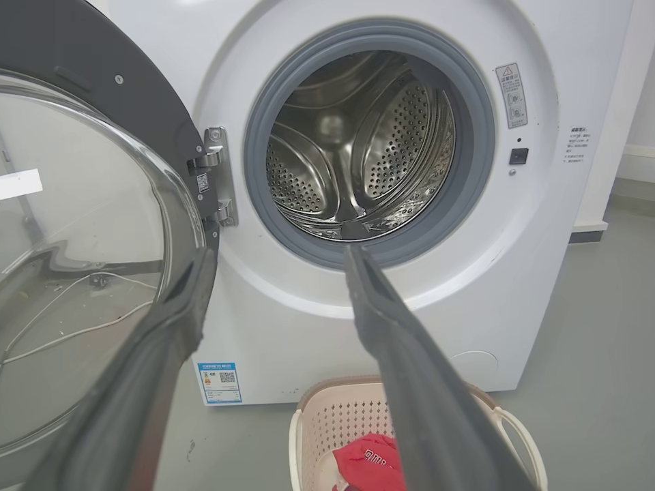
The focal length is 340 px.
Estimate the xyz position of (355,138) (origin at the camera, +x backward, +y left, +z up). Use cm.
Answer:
(-83.1, -6.5, 26.5)

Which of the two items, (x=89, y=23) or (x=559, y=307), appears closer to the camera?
(x=89, y=23)

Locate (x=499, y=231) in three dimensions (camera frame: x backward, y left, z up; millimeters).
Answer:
(-539, -258, 21)

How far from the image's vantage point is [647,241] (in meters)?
1.260

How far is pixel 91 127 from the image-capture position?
0.235m

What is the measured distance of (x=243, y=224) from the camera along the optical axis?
49.2 centimetres

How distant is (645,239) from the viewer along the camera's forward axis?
1277 millimetres

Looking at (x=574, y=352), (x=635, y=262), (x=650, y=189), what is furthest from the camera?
(x=650, y=189)

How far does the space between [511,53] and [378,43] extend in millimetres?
166

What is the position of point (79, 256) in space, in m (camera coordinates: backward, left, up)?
(-0.274, 0.224, -0.011)

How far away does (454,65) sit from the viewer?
42.4 centimetres

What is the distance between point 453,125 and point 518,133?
8.3cm

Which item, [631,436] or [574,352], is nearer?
[631,436]

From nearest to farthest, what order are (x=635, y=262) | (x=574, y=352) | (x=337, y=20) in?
(x=337, y=20) → (x=574, y=352) → (x=635, y=262)

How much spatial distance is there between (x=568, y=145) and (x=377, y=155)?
1.424 feet

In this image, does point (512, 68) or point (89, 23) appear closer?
point (89, 23)

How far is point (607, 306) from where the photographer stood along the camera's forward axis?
3.165 ft

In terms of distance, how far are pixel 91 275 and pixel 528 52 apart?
0.553 metres

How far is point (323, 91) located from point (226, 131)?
1.300ft

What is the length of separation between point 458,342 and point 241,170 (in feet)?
1.545

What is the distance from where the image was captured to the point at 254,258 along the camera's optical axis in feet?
1.703

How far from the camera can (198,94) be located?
392 mm

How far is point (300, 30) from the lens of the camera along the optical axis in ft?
1.278
